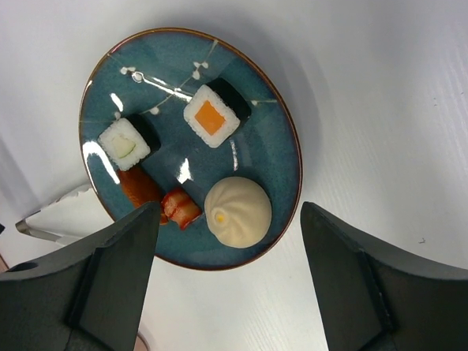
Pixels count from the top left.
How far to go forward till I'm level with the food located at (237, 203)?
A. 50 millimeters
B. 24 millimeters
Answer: A
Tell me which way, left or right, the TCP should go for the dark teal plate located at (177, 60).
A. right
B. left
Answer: B
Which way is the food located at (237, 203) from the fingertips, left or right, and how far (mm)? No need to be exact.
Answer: right by 6 millimeters
